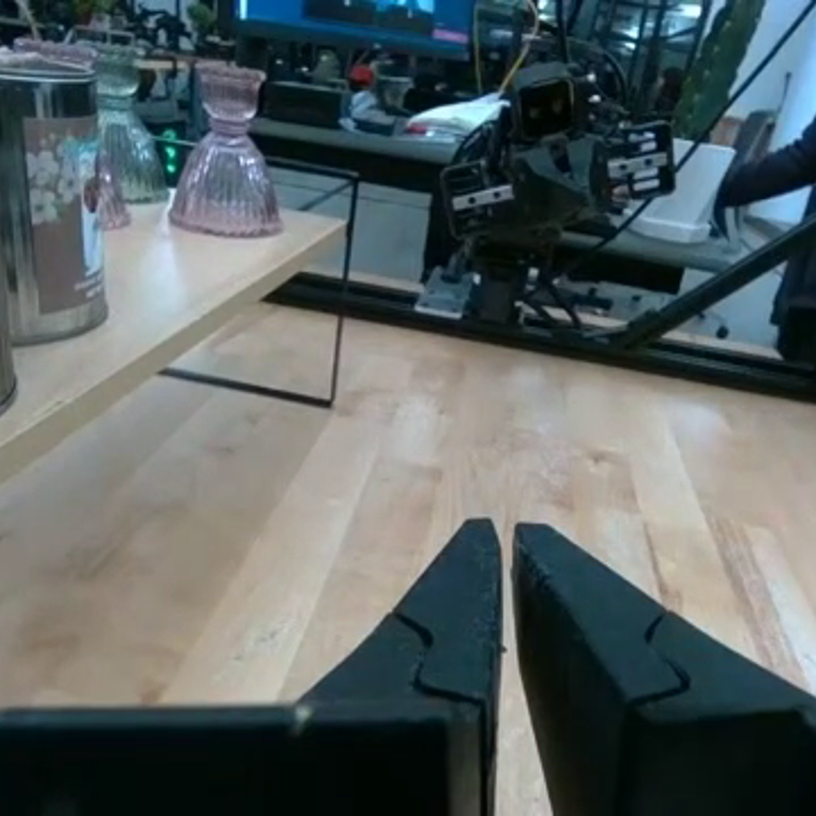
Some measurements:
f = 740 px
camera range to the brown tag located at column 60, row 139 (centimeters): 24.1
